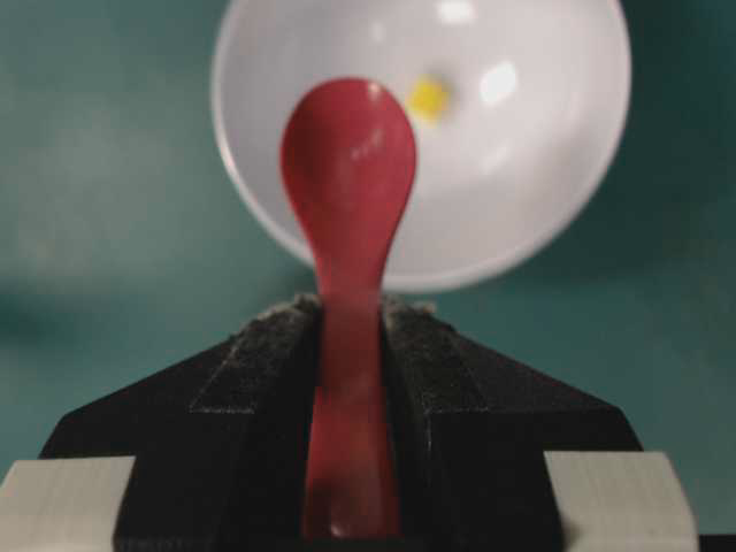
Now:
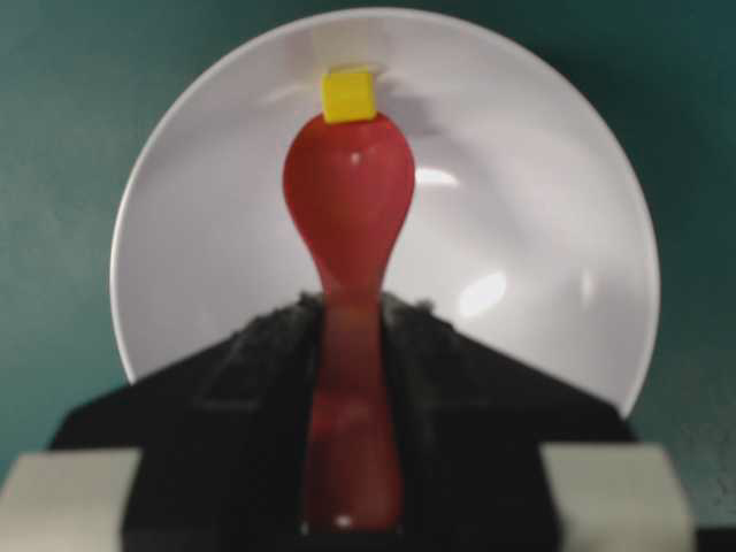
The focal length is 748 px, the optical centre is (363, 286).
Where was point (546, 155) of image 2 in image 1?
out of view
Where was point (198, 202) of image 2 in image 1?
[278, 31]
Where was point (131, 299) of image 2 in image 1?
[225, 91]
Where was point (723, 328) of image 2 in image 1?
[695, 155]
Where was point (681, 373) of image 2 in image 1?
[659, 192]
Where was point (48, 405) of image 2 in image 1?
[142, 221]
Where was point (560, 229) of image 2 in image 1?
[561, 53]
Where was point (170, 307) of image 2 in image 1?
[253, 107]
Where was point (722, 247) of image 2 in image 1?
[696, 89]
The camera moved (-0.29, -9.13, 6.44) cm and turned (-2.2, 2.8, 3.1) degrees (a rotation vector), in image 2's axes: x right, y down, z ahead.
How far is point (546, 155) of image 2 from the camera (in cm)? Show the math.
Match in image 1: out of view, so can't triangulate
Depth ≈ 23.2 cm
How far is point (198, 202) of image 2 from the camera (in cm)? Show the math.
Match in image 1: (278, 31)
Lens distortion: small
Corrected for the turn = (278, 31) rotated by (2.2, -2.8, -3.1) degrees = (225, 3)
Parallax in y = 3 - 202 = -199 px
Pixels from centre = 3 - 286 = -283 px
Depth = (focal length * move down - pixels from centre * move ahead) / parallax = (748 * (-9.13) - (-283) * 6.44) / (-199) = (-6829.24 - (-1822.52)) / (-199) = -5006.72 / (-199) = 25.2 cm
